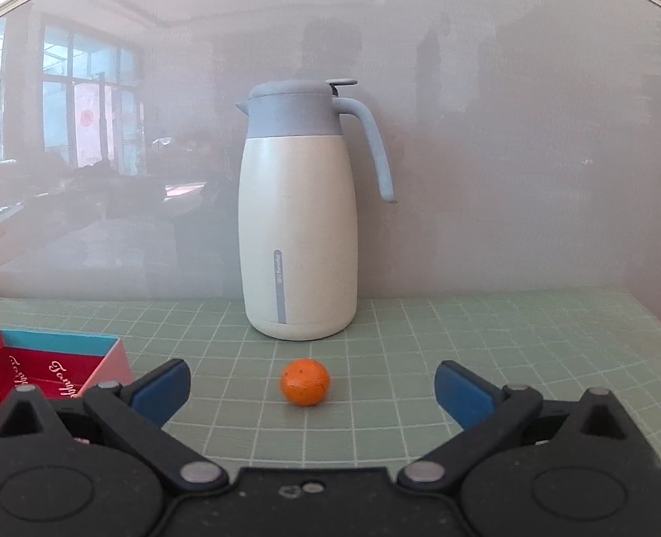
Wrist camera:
<question>Need depth of the loose tangerine at (305, 381) from the camera. Report lengths in cm. Digits only.</question>
<answer>28.8</answer>
<question>The spot at pixel (104, 265) to the loose tangerine at (305, 381), how far in cm? Digits only.</question>
<answer>40.8</answer>
<question>Which one's nearer, the spot at pixel (362, 512) or the spot at pixel (512, 272)?</question>
<answer>spot at pixel (362, 512)</answer>
<question>How far into the scene is the spot at pixel (104, 265), counting from the camera in cm? Digits only.</question>
<answer>51.2</answer>
